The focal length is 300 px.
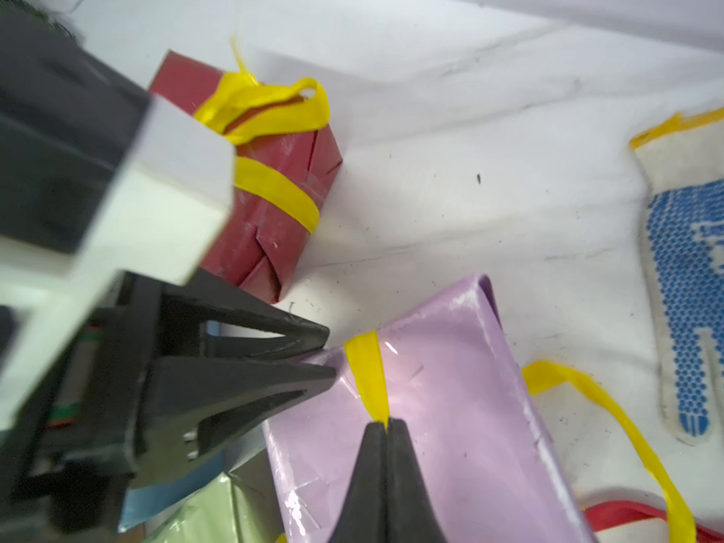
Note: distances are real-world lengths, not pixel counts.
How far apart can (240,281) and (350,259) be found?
0.288ft

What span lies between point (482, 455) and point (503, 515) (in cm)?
2.3

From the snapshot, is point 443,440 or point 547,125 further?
point 547,125

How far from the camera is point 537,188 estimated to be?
22.5 centimetres

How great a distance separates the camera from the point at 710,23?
0.726 feet

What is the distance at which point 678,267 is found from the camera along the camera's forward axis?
0.625ft

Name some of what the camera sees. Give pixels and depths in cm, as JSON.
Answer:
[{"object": "tied yellow bow", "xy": [264, 103], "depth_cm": 20.1}, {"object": "dark red box", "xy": [272, 207], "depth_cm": 20.1}, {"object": "yellow ribbon", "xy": [366, 371], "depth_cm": 15.7}]

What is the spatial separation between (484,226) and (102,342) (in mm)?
226

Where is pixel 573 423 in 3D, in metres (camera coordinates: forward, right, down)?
(0.195, 0.142, 0.094)

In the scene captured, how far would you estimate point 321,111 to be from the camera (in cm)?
18.9

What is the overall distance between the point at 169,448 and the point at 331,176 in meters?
0.19

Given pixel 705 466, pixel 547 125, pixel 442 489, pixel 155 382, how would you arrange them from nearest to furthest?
pixel 155 382
pixel 442 489
pixel 705 466
pixel 547 125

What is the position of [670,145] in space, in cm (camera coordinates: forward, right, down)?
(19.8, 21.9, -8.3)

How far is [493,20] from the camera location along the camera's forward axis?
0.26m

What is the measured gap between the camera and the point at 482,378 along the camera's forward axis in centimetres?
14.2

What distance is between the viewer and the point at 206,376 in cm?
11.5

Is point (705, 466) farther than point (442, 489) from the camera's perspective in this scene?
Yes

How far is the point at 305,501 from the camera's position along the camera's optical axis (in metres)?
0.15
